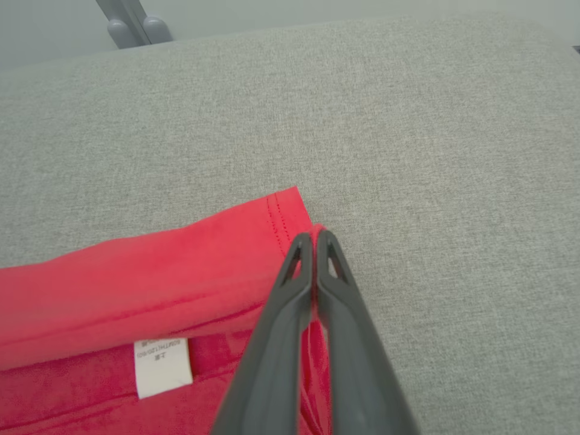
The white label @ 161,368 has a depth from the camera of 0.147 m.
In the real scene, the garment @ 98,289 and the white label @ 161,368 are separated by 0.056 m, point to point.
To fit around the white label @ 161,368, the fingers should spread 0.028 m.
